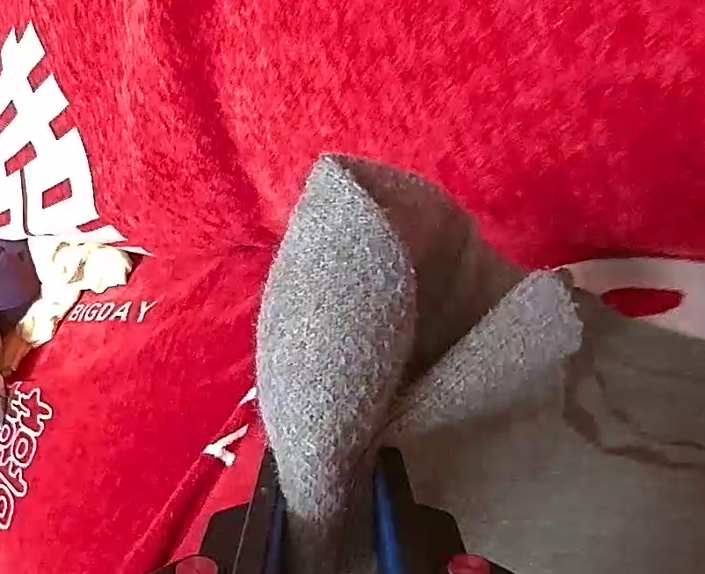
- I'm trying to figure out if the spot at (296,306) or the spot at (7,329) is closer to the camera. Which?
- The spot at (296,306)
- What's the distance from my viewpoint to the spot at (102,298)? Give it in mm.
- Approx. 594 mm
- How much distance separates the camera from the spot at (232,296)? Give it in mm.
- Approx. 466 mm
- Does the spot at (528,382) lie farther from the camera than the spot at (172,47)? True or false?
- False
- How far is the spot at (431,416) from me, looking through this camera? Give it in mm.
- Approx. 124 mm
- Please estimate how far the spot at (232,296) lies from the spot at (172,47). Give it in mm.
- Approx. 247 mm
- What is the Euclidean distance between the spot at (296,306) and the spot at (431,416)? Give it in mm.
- Approx. 44 mm
